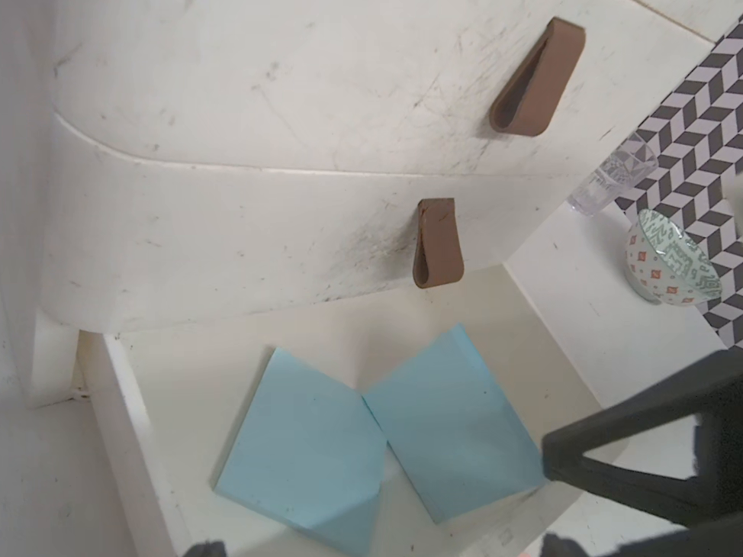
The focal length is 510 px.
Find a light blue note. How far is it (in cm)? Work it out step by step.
Position in the image: (306, 459)
Opposite edges: (244, 418), (380, 482)
Size in pixels = √((380 − 244)² + (482 − 418)²) = 150 px
Physical size ≈ 8.1 cm
Depth = focal length × physical size ÷ size in pixels = 510 × 8.1 ÷ 150 = 27.5 cm
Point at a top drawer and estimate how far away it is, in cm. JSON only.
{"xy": [300, 14], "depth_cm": 11.5}
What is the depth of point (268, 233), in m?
0.177
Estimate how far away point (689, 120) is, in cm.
71.1
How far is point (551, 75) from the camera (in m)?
0.170
